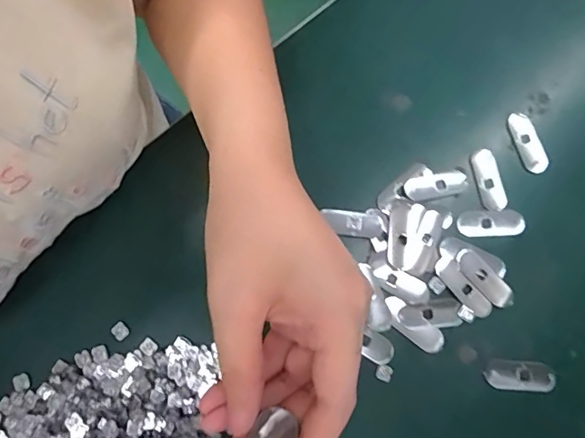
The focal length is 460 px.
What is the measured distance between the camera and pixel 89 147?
259mm

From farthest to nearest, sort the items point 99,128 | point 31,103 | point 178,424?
point 178,424 > point 99,128 > point 31,103

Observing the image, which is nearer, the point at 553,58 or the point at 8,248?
the point at 8,248

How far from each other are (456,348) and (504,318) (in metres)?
0.044

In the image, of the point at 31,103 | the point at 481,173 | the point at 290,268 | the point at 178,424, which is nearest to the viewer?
the point at 290,268

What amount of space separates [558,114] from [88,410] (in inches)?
16.51

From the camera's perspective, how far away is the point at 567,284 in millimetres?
350

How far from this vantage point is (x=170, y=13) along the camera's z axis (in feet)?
0.908

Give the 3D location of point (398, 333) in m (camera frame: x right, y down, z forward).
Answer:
(0.077, 0.083, 0.336)

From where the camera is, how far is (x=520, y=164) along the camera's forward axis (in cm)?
36.7

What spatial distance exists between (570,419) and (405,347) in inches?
4.94

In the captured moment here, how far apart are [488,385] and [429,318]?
0.062 metres

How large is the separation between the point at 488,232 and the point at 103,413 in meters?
0.307

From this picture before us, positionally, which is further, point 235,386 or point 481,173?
point 481,173

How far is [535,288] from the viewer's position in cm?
34.9

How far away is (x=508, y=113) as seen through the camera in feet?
1.228

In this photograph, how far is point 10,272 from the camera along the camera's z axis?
0.280m

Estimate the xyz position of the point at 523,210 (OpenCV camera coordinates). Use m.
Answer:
(0.180, -0.007, 0.359)

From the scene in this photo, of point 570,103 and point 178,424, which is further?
point 570,103

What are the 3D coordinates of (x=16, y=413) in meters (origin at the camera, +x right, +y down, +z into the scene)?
(-0.190, 0.134, 0.319)

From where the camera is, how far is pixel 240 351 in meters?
0.187

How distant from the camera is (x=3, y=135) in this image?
216mm

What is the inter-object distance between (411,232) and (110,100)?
225mm
